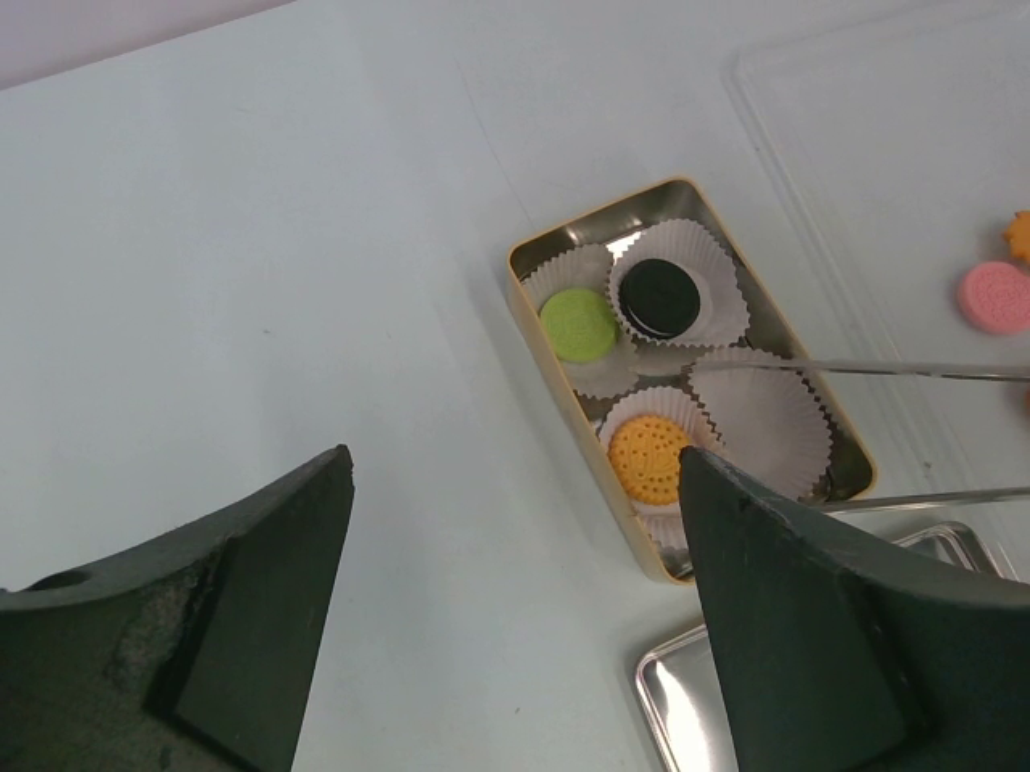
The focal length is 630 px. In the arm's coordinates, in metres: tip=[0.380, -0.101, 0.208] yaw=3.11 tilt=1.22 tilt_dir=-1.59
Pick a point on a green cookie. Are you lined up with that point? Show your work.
Green cookie: at (576, 317)
Where the gripper would land if lowered vertically: (527, 544)
Error right in the picture: about 0.029 m
Error up in the picture: about 0.124 m
Picture right, in the arm's axes = (cos(yaw), sin(yaw)) = (cos(3.11), sin(3.11)) = (-1.000, 0.032)
Picture up, in the arm's axes = (-sin(yaw), cos(yaw)) = (-0.032, -1.000)
Move = error right * picture right + error up * picture up = 0.029 * (-1.000, 0.032) + 0.124 * (-0.032, -1.000) = (-0.033, -0.123) m
Goal = tip + move = (0.380, -0.101) + (-0.033, -0.123) = (0.347, -0.224) m
Length of the move = sqrt((-0.033)^2 + (-0.123)^2) = 0.127 m
Lined up (within 0.02 m)? 0.127 >= 0.02, so no
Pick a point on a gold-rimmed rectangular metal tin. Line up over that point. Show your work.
Gold-rimmed rectangular metal tin: at (673, 200)
Where the gripper would land if lowered vertically: (527, 544)
Error right in the picture: about 0.083 m
Error up in the picture: about 0.182 m
Picture right, in the arm's axes = (cos(yaw), sin(yaw)) = (cos(3.11), sin(3.11)) = (-1.000, 0.032)
Picture up, in the arm's axes = (-sin(yaw), cos(yaw)) = (-0.032, -1.000)
Move = error right * picture right + error up * picture up = 0.083 * (-1.000, 0.032) + 0.182 * (-0.032, -1.000) = (-0.089, -0.179) m
Goal = tip + move = (0.380, -0.101) + (-0.089, -0.179) = (0.291, -0.280) m
Length of the move = sqrt((-0.089)^2 + (-0.179)^2) = 0.200 m
Lined up before the move (within 0.02 m)? 0.200 >= 0.02, so no
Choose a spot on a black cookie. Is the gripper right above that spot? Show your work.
Black cookie: at (660, 298)
Where the gripper would land if lowered vertically: (527, 544)
Error right in the picture: about 0.076 m
Error up in the picture: about 0.131 m
Picture right, in the arm's axes = (cos(yaw), sin(yaw)) = (cos(3.11), sin(3.11)) = (-1.000, 0.032)
Picture up, in the arm's axes = (-sin(yaw), cos(yaw)) = (-0.032, -1.000)
Move = error right * picture right + error up * picture up = 0.076 * (-1.000, 0.032) + 0.131 * (-0.032, -1.000) = (-0.080, -0.129) m
Goal = tip + move = (0.380, -0.101) + (-0.080, -0.129) = (0.300, -0.230) m
Length of the move = sqrt((-0.080)^2 + (-0.129)^2) = 0.152 m
Lined up (within 0.02 m)? 0.152 >= 0.02, so no
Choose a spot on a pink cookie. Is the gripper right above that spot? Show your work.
Pink cookie: at (995, 288)
Where the gripper would land if lowered vertically: (527, 544)
Error right in the picture: about 0.274 m
Error up in the picture: about 0.142 m
Picture right, in the arm's axes = (cos(yaw), sin(yaw)) = (cos(3.11), sin(3.11)) = (-1.000, 0.032)
Picture up, in the arm's axes = (-sin(yaw), cos(yaw)) = (-0.032, -1.000)
Move = error right * picture right + error up * picture up = 0.274 * (-1.000, 0.032) + 0.142 * (-0.032, -1.000) = (-0.279, -0.133) m
Goal = tip + move = (0.380, -0.101) + (-0.279, -0.133) = (0.101, -0.234) m
Length of the move = sqrt((-0.279)^2 + (-0.133)^2) = 0.309 m
Lined up (within 0.02 m)? 0.309 >= 0.02, so no
